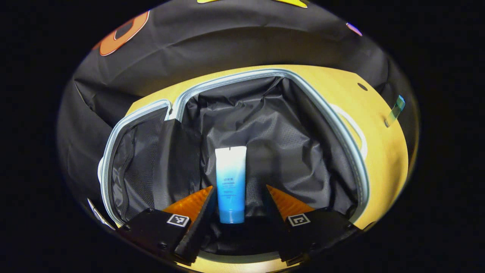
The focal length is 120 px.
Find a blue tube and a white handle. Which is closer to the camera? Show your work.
Blue tube: at (231, 154), depth ~ 16.5 cm
White handle: at (337, 109), depth ~ 22.0 cm
Comparison: 16.5 < 22.0
Closer: blue tube
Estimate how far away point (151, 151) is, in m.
0.180
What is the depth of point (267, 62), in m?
0.340
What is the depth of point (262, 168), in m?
0.171
